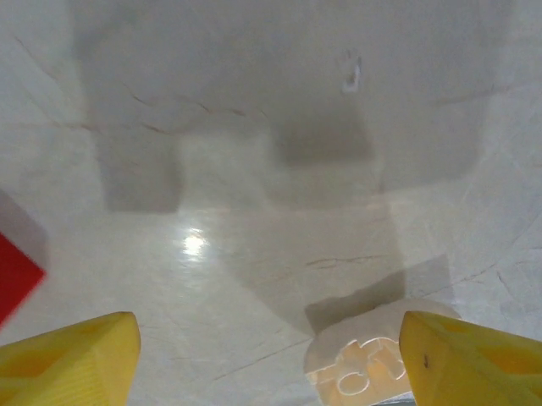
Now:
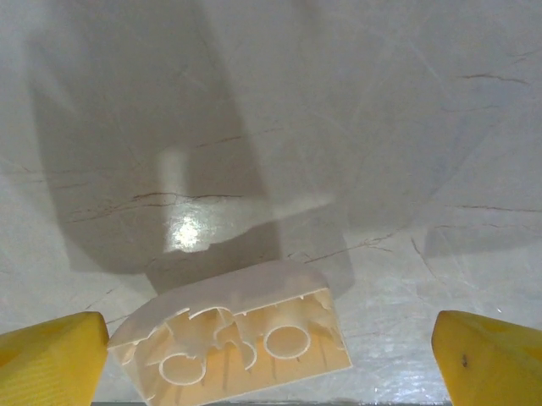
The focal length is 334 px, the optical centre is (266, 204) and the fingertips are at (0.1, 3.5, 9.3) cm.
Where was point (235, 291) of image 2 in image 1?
[388, 324]
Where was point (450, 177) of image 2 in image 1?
[525, 230]
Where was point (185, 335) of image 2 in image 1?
[350, 359]
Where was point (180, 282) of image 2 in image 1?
[331, 318]
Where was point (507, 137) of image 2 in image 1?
out of view
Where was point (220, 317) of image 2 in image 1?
[377, 344]
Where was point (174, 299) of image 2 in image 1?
[339, 333]
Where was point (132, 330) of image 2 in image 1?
[318, 359]
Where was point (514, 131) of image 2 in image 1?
out of view
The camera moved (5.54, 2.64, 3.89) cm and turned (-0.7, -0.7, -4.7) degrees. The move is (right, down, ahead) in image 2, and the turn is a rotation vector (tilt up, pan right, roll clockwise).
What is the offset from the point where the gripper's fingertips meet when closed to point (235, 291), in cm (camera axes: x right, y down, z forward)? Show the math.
Match in image 1: (388, 324)
Lens distortion: small
With the camera's turn undone = (388, 324) rotated by (0.7, 0.7, 4.7) degrees = (382, 330)
Disparity in x = 382 - 235 = 147 px
Pixels from centre = 382 - 266 = 116 px
Depth = (focal length * move right - pixels from centre * move ahead) / disparity = (334 * 5.54 - 116 * 3.89) / 147 = (1850.36 - 451.24) / 147 = 1399.12 / 147 = 9.5 cm
Right of the camera = (x - centre x) * depth / focal length = (235 - 266) * 9.5 / 334 = -0.9 cm
Down from the camera = (y - centre y) * depth / focal length = (291 - 204) * 9.5 / 334 = 2.5 cm
Offset = (right, down, depth) - fingertips = (-0.9, 2.5, 9.5) - (0.1, 3.5, 9.3) = (-1.0, -1.0, 0.2) cm
Between the fingers? maybe
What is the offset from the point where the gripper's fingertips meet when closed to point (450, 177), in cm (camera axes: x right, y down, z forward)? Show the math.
Match in image 1: (525, 230)
Lens distortion: small
With the camera's turn undone = (525, 230) rotated by (0.7, 0.7, 4.7) degrees = (528, 248)
Disparity in x = 528 - 450 = 78 px
Pixels from centre = 528 - 266 = 262 px
Depth = (focal length * move right - pixels from centre * move ahead) / disparity = (334 * 5.54 - 262 * 3.89) / 78 = (1850.36 - 1019.18) / 78 = 831.18 / 78 = 10.7 cm
Right of the camera = (x - centre x) * depth / focal length = (450 - 266) * 10.7 / 334 = 5.9 cm
Down from the camera = (y - centre y) * depth / focal length = (177 - 204) * 10.7 / 334 = -0.9 cm
Offset = (right, down, depth) - fingertips = (5.9, -0.9, 10.7) - (0.1, 3.5, 9.3) = (5.8, -4.4, 1.4) cm
Between the fingers? no
